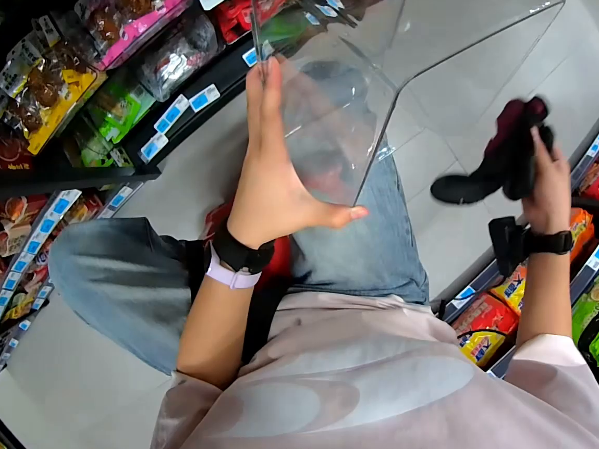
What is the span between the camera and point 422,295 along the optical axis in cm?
43.6

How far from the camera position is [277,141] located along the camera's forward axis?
25.3 cm

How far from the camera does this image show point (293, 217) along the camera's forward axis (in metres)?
0.270

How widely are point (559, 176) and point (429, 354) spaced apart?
236mm

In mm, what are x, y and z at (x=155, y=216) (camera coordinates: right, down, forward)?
(-443, -12, 914)

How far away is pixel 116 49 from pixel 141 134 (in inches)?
15.83

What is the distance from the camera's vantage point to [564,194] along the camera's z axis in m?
0.257

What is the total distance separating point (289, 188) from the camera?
0.268 meters

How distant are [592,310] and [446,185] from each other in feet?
1.829

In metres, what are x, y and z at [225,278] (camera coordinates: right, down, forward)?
(-0.069, 0.051, 0.290)

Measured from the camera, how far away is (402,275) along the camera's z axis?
41.7 centimetres

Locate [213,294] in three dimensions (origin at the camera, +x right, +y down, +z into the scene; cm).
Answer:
(-8.4, 6.9, 29.9)

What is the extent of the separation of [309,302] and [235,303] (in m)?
0.107

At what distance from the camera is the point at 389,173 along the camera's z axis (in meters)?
0.427

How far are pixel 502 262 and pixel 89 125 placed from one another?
87.1 centimetres

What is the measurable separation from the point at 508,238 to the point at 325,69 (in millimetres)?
332

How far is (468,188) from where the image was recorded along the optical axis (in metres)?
0.361

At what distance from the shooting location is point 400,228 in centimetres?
41.9
